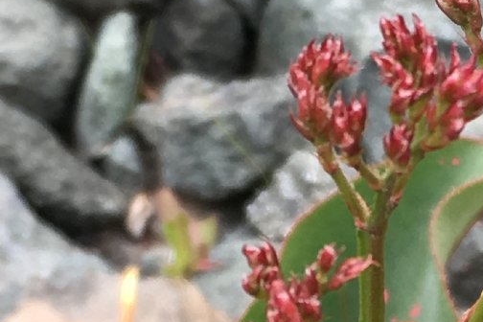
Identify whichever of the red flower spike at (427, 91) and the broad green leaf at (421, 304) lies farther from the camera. My answer is the broad green leaf.
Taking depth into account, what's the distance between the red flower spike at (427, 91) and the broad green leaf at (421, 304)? I get 90 mm.
